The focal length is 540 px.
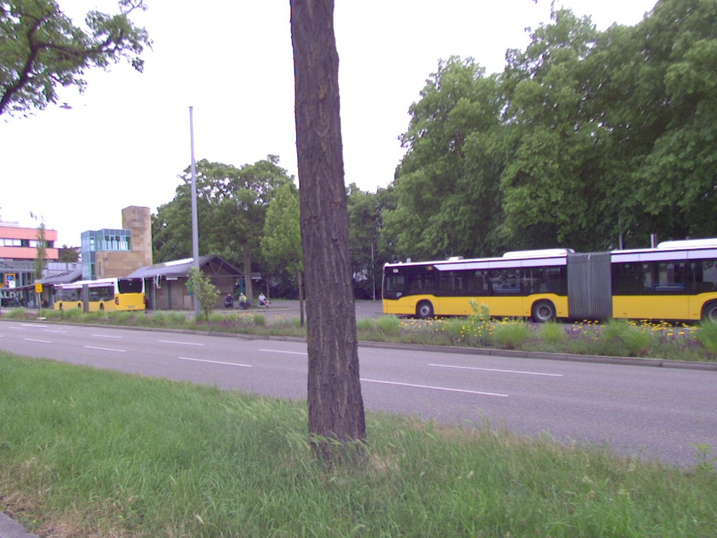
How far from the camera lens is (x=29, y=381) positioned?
8273 millimetres

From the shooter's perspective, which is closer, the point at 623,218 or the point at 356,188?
the point at 623,218

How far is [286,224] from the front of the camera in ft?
68.9

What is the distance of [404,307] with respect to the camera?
28000 millimetres

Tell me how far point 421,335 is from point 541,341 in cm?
354

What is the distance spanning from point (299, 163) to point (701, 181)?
22.8 m

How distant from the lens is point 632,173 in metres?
22.9

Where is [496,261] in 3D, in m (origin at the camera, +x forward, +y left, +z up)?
(24.68, -6.09, 0.30)

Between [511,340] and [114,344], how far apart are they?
46.4 ft

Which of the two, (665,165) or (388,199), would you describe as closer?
(665,165)

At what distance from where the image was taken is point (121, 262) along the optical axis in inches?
2339

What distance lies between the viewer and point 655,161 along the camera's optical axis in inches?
882

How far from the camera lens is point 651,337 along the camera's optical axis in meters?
13.3

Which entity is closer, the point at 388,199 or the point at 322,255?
the point at 322,255

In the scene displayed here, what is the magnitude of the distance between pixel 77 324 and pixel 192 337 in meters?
13.8

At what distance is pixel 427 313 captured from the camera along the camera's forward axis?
27169 millimetres

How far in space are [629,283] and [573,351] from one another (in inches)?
431

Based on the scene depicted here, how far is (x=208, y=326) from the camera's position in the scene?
23.4 m

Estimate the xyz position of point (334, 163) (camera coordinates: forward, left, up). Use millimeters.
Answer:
(4090, 188, 775)

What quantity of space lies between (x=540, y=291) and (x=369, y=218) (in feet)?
124

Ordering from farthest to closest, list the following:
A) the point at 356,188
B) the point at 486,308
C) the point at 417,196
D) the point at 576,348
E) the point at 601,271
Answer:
the point at 356,188, the point at 417,196, the point at 601,271, the point at 486,308, the point at 576,348

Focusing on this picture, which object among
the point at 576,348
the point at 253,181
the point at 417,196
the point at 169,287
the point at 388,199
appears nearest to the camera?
the point at 576,348

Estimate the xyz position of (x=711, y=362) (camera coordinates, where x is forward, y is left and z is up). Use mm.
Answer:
(11983, -7383, -1922)
